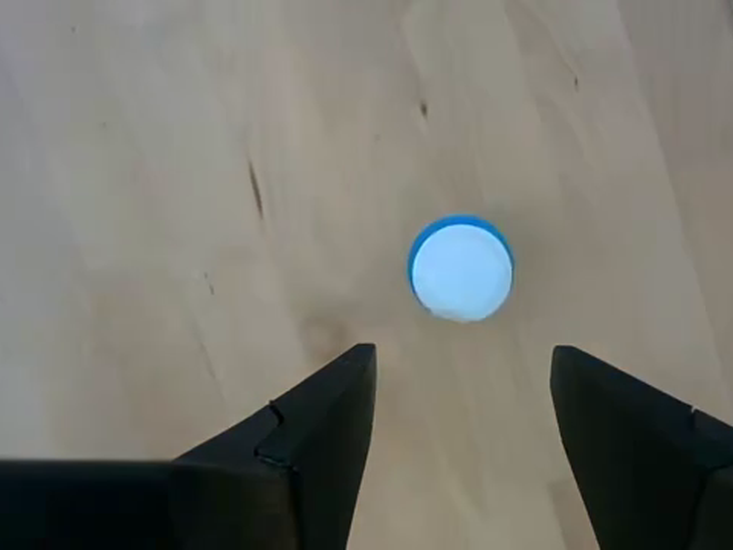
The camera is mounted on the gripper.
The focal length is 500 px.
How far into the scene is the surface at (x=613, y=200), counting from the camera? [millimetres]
Looks like 216 millimetres.
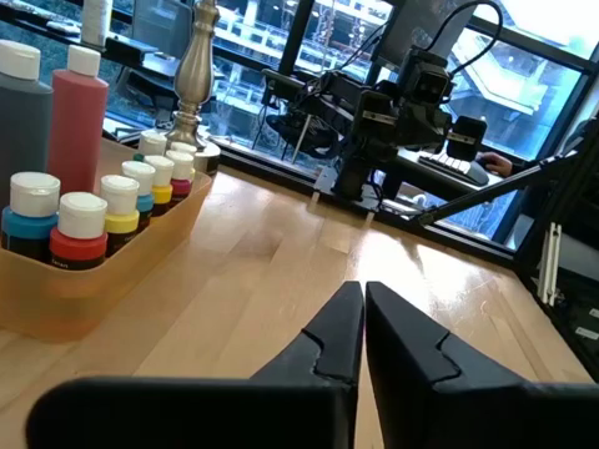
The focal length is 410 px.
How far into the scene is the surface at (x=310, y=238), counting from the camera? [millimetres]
Looks like 582 millimetres.
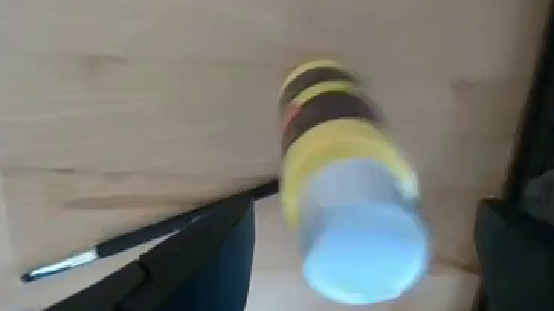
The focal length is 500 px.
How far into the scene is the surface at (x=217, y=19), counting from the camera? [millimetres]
Looks like 180 millimetres.
